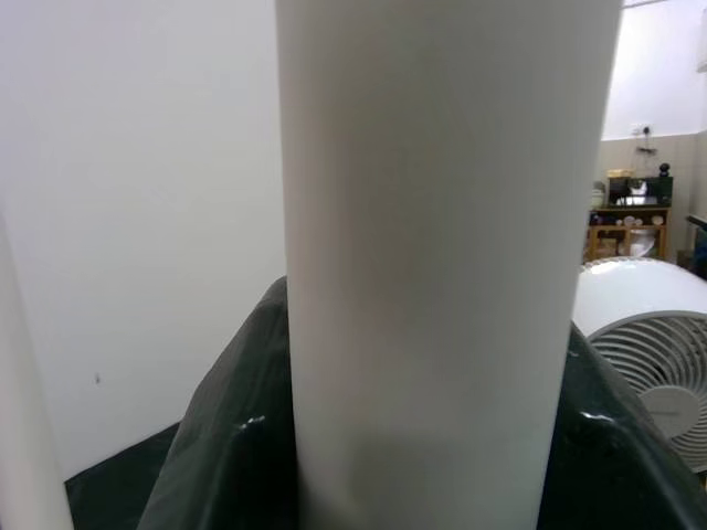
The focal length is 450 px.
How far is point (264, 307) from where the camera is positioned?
0.234 ft

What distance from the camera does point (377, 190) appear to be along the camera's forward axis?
0.183 ft

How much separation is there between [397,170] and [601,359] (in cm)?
4.0

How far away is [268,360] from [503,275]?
0.033 metres

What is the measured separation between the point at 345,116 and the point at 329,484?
4.7 centimetres

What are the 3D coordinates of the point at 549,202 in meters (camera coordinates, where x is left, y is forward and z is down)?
(-0.025, 0.058, -0.008)

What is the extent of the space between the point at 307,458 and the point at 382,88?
4.8cm

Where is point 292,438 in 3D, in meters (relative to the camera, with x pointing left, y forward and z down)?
(0.009, 0.060, 0.023)

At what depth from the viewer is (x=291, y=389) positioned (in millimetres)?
60

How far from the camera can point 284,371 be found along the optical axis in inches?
2.38

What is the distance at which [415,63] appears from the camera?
0.051 meters

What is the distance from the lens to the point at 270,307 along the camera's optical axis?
71mm

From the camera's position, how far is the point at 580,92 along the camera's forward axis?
54 mm

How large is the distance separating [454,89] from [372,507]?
0.171 ft

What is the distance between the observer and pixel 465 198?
0.181 ft

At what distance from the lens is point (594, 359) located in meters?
0.064

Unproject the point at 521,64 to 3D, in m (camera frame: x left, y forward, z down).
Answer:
(-0.019, 0.050, -0.023)
